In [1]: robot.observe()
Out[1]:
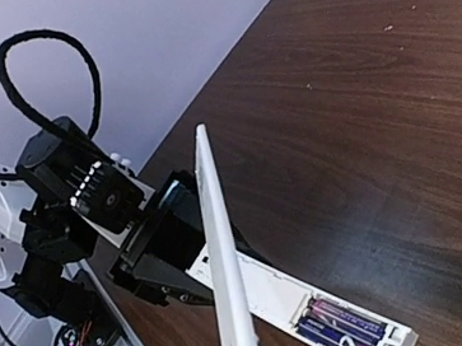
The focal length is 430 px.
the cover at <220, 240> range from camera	0.121 metres.
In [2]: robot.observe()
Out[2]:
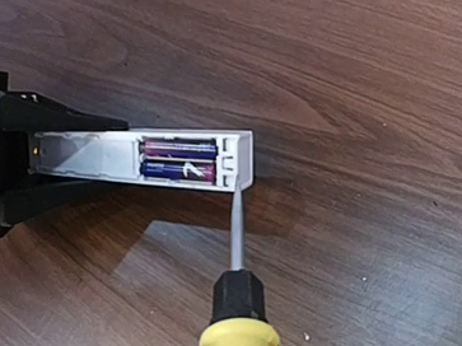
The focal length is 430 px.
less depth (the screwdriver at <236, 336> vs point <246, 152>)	The screwdriver at <236, 336>.
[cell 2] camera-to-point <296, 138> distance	0.263 metres.
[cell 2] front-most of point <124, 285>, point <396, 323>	Point <396, 323>.
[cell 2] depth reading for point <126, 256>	0.260 metres.
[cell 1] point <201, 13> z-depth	0.832 metres.
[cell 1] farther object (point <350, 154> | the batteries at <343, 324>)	Point <350, 154>.
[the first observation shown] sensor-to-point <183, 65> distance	0.833 metres.
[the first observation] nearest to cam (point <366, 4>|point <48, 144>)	Point <48, 144>.
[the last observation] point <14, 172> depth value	0.252 metres.
